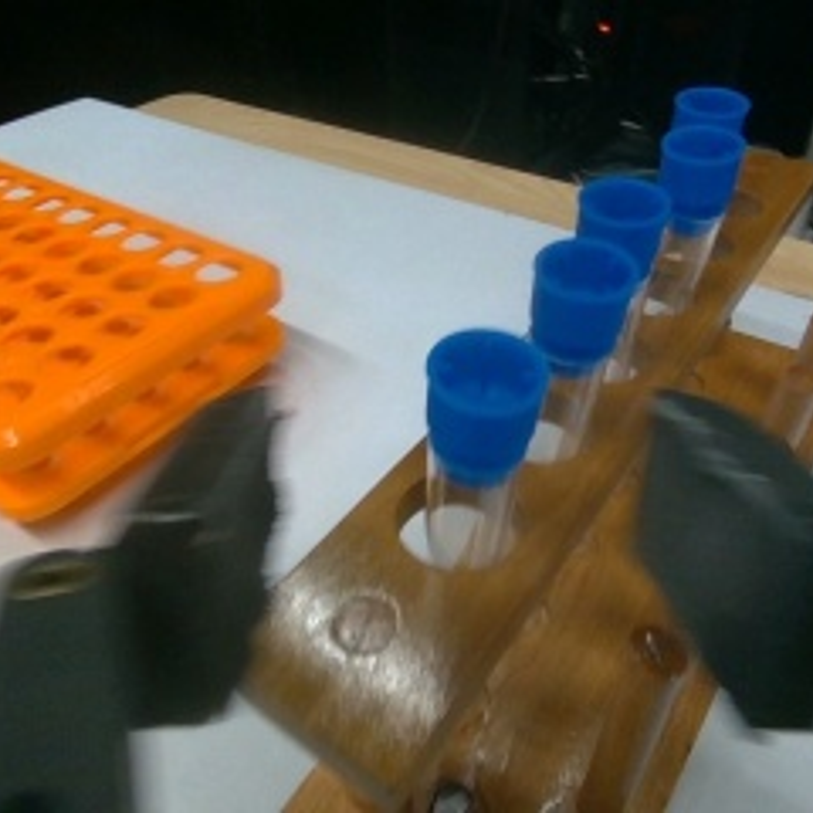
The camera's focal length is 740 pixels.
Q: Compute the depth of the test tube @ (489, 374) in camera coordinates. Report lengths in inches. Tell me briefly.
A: Its depth is about 4.0 in.
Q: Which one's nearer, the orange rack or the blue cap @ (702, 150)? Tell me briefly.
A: The blue cap is nearer the lens.
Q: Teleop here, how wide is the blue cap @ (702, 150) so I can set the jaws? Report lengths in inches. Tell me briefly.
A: 0.6 in or so.
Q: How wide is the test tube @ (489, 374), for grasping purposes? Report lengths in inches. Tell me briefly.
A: Roughly 0.5 in.
